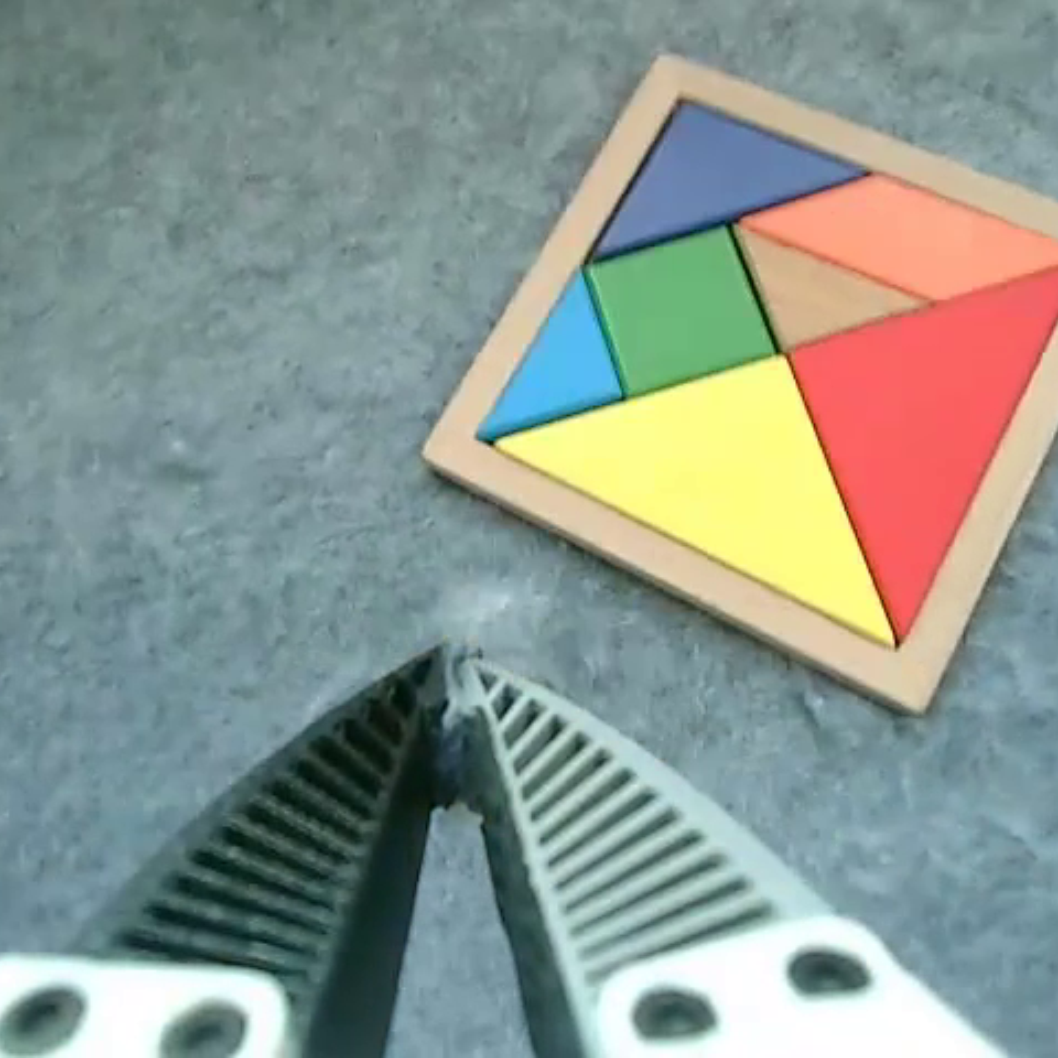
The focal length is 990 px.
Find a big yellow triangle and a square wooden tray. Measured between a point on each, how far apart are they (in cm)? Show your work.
Big yellow triangle: pixel (715, 477), depth ≈ 21.8 cm
Square wooden tray: pixel (673, 563), depth ≈ 21.9 cm
Offset in the image plane ≈ 2.1 cm
Depth offset = 21.9 - 21.8 = 0.1 cm
Distance = √(offset in the image plane² + depth offset²) = √(2.1² + 0.1²) = 2.1 cm
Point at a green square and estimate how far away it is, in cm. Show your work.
Pixel: (677, 309)
Edge pixels: (605, 333), (750, 288)
Size in the image = √((750 - 605)² + (333 - 288)²) = 152 px
True size ≈ 3.5 cm
Depth = focal length · true size / size in the image = 990 · 3.5 / 152 = 22.8 cm
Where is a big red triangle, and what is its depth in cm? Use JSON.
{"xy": [931, 439], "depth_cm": 21.4}
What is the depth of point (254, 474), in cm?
24.4
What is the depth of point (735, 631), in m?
0.218
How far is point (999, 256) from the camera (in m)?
0.222
